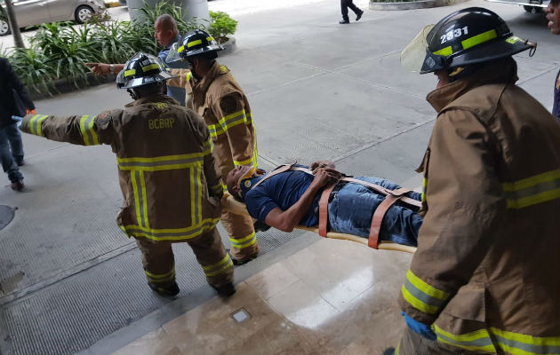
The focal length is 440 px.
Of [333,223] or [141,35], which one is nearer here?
[333,223]

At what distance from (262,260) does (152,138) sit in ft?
4.86

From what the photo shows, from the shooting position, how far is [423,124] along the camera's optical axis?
6.01 metres

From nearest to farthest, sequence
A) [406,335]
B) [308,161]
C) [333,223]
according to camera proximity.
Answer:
1. [406,335]
2. [333,223]
3. [308,161]

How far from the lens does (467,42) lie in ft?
5.26

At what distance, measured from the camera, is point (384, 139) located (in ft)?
18.5

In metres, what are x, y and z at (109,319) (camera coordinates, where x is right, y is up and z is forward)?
(-1.21, -1.02, 3.16)

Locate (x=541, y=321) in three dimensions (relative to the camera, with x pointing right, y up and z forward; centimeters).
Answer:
(92, -51, 156)

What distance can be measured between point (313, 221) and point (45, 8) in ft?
45.7

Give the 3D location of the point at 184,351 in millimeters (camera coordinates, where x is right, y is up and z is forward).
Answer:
(-604, -1098, 2803)

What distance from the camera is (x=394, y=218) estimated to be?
7.59 feet

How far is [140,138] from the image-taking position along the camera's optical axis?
271 cm

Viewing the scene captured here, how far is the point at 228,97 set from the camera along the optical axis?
3223mm

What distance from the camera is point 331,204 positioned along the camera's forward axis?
2.55 metres

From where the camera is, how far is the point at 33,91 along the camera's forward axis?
26.5 ft

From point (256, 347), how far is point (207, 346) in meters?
0.31

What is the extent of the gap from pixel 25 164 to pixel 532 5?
10.3m

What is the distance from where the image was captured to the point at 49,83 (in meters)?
8.18

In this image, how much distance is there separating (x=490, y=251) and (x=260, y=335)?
1753 millimetres

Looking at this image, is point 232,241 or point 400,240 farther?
point 232,241

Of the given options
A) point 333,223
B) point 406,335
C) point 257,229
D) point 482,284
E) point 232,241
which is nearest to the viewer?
point 482,284

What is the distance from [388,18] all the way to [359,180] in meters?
11.5

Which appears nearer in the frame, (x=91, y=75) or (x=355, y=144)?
(x=355, y=144)
